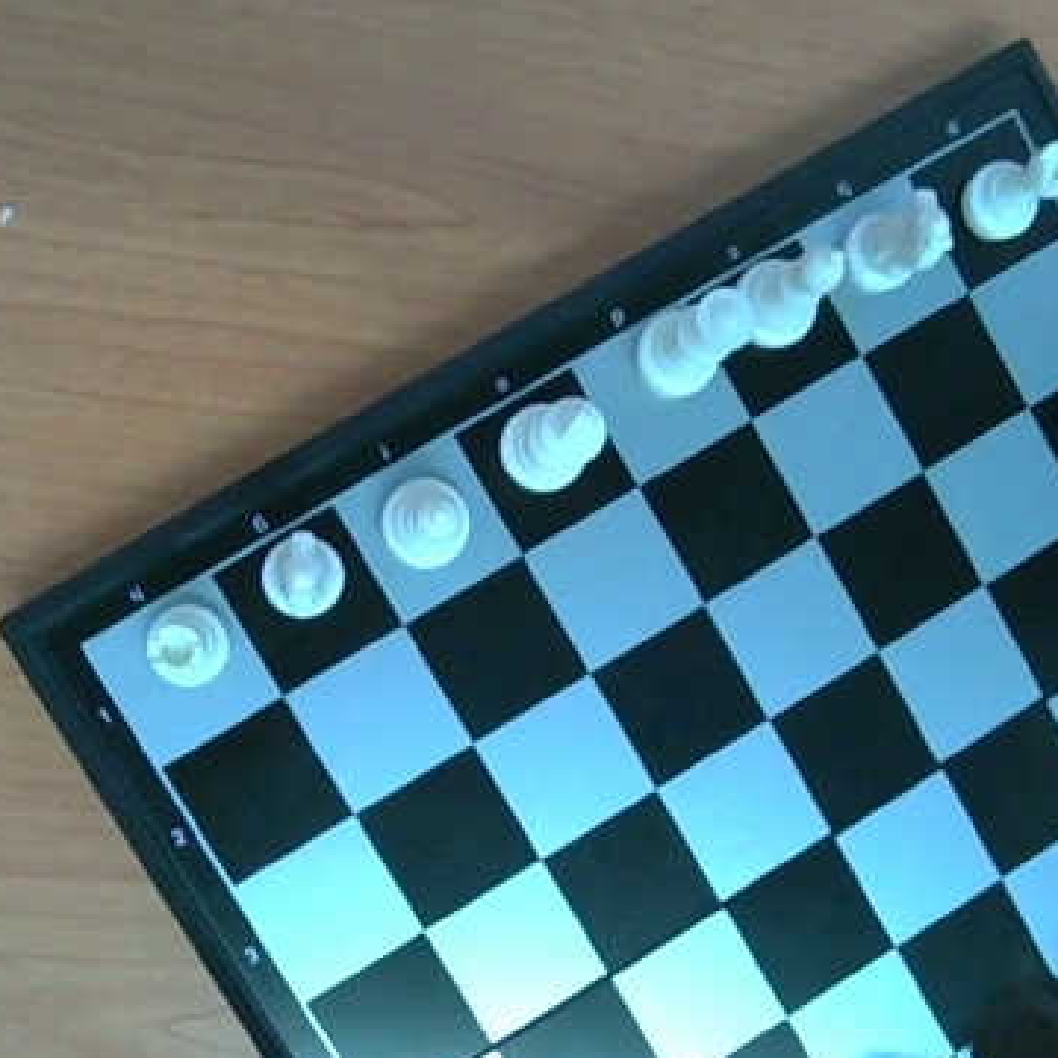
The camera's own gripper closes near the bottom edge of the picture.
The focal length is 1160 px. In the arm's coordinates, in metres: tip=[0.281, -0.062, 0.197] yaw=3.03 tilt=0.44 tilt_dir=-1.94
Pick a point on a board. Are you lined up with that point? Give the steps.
Board: at (602, 862)
Spot straight below the gripper: (363, 781)
Error right in the picture: about 0.055 m
Error up in the picture: about -0.020 m
Picture right, in the arm's axes = (cos(yaw), sin(yaw)) = (cos(3.03), sin(3.03)) = (-0.994, 0.111)
Picture up, in the arm's axes = (-sin(yaw), cos(yaw)) = (-0.111, -0.994)
Move = error right * picture right + error up * picture up = 0.055 * (-0.994, 0.111) + (-0.020) * (-0.111, -0.994) = (-0.052, 0.026) m
New position = tip + move = (0.281, -0.062) + (-0.052, 0.026) = (0.229, -0.036) m
Distance to move = sqrt((-0.052)^2 + 0.026^2) = 0.058 m
Lined up (within 0.02 m)? 0.058 >= 0.02, so no
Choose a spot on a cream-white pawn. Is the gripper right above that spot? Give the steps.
Cream-white pawn: at (1000, 201)
Spot straight below the gripper: (363, 781)
Error right in the picture: about 0.147 m
Error up in the picture: about 0.133 m
Picture right, in the arm's axes = (cos(yaw), sin(yaw)) = (cos(3.03), sin(3.03)) = (-0.994, 0.111)
Picture up, in the arm's axes = (-sin(yaw), cos(yaw)) = (-0.111, -0.994)
Move = error right * picture right + error up * picture up = 0.147 * (-0.994, 0.111) + 0.133 * (-0.111, -0.994) = (-0.161, -0.116) m
New position = tip + move = (0.281, -0.062) + (-0.161, -0.116) = (0.120, -0.178) m
Distance to move = sqrt((-0.161)^2 + (-0.116)^2) = 0.198 m
Lined up (within 0.02 m)? 0.198 >= 0.02, so no
